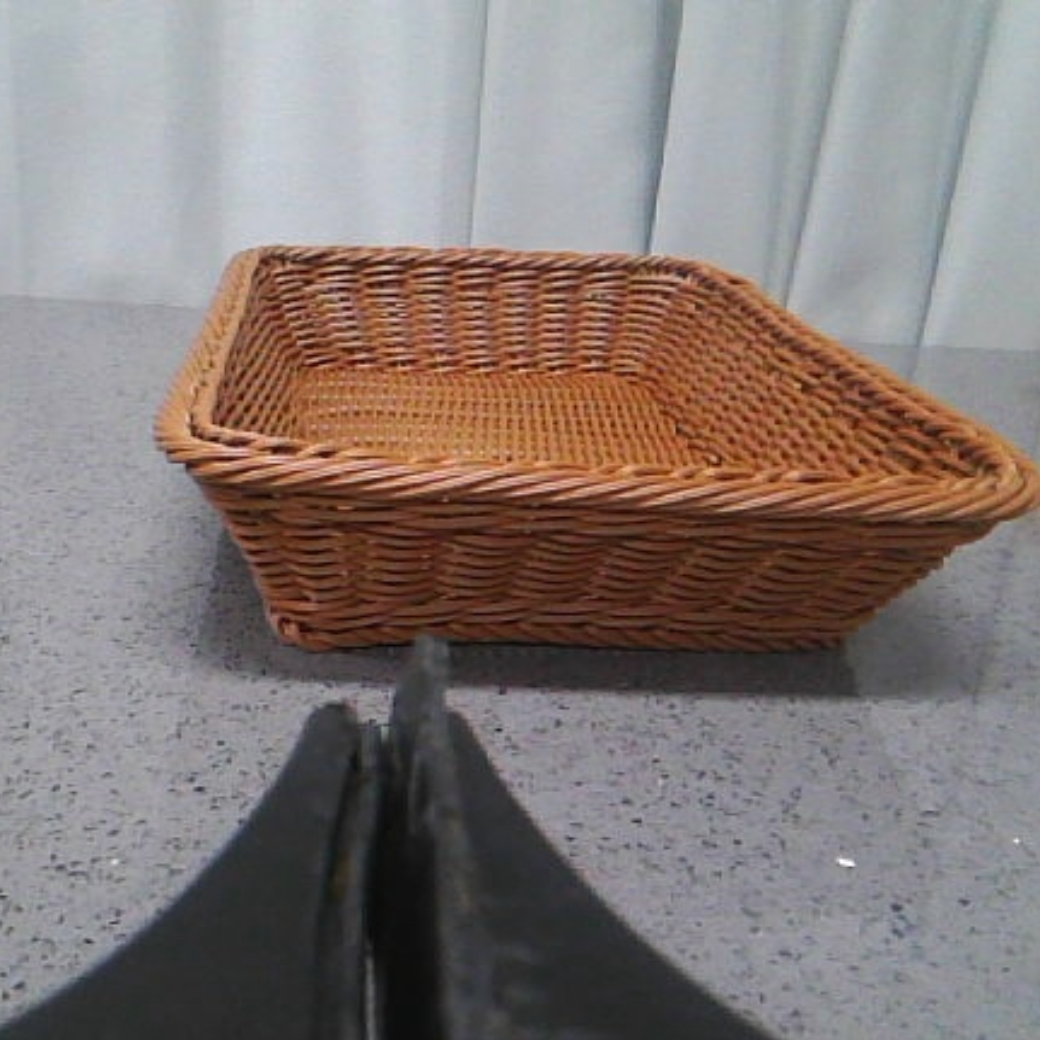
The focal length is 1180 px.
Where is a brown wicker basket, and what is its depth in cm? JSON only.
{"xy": [589, 445], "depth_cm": 50.1}
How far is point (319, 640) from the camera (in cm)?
33.9
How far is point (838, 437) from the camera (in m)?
0.418
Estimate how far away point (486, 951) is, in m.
0.072
